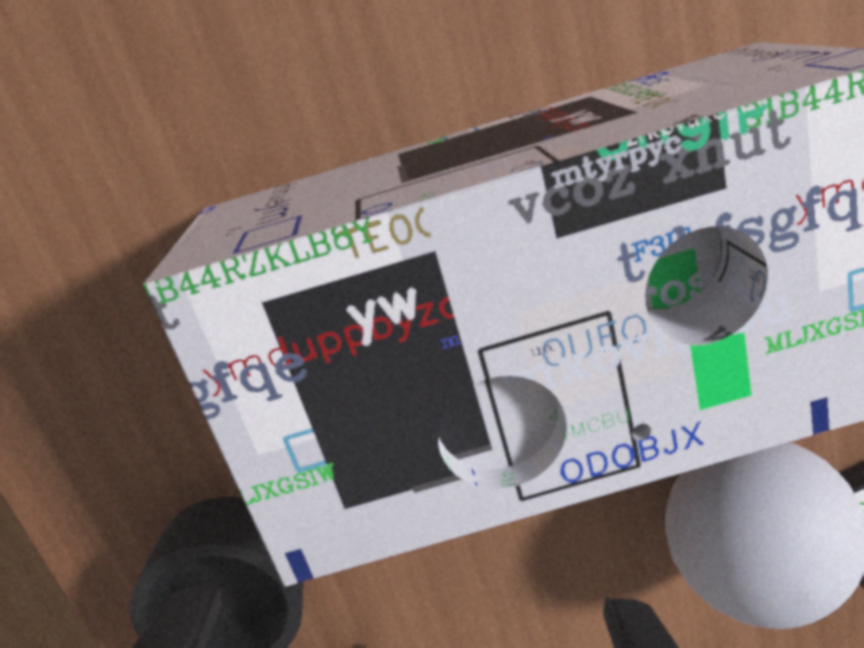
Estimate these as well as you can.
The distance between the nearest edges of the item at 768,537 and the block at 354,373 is 2.9cm.
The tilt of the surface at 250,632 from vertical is 4°.
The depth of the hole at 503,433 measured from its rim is 0.8cm.
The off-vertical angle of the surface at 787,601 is 78°.
